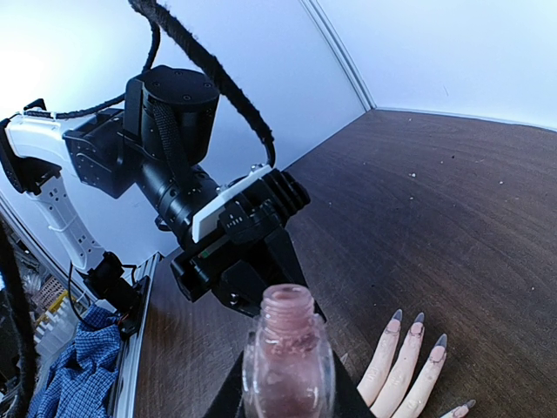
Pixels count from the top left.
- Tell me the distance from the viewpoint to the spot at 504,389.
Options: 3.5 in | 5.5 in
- 5.5 in
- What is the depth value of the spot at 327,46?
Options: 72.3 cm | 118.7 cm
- 72.3 cm
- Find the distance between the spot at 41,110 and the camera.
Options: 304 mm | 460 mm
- 304 mm
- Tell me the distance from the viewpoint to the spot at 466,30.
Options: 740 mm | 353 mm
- 353 mm
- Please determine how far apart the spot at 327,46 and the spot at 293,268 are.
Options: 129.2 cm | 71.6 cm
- 71.6 cm
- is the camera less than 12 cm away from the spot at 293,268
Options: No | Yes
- No
